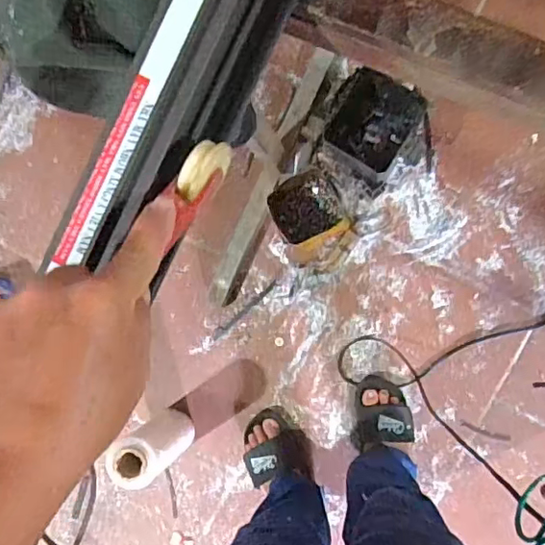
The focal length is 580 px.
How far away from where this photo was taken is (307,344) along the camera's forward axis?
1230 mm

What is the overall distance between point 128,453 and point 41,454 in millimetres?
820

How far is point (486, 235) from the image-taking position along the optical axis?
117.8 cm

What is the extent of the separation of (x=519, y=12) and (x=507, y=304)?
58.7cm

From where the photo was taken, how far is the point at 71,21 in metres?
0.447

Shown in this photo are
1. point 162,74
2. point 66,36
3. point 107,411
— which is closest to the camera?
point 107,411

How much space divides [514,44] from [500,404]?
3.113ft

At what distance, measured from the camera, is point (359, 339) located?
121.3 centimetres

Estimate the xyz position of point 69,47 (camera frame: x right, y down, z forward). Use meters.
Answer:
(-0.148, -0.164, 0.454)

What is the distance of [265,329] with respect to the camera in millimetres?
1244

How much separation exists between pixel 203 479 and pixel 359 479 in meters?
0.397

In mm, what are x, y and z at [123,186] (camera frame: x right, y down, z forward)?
(-88, -50, 358)

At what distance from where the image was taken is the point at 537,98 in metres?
0.375

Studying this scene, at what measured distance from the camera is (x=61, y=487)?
255 mm

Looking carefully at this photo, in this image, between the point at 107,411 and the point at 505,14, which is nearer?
the point at 107,411

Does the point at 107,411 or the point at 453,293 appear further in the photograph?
the point at 453,293

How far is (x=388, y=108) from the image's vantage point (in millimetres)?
1170

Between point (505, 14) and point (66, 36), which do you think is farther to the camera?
point (505, 14)

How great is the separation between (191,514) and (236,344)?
390 mm

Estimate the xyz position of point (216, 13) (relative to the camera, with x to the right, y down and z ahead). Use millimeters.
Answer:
(-32, -151, 359)

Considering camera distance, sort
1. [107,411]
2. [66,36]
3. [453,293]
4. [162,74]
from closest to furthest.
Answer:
[107,411], [162,74], [66,36], [453,293]

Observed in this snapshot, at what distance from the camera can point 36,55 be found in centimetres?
45.4

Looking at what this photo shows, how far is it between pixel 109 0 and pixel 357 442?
983mm
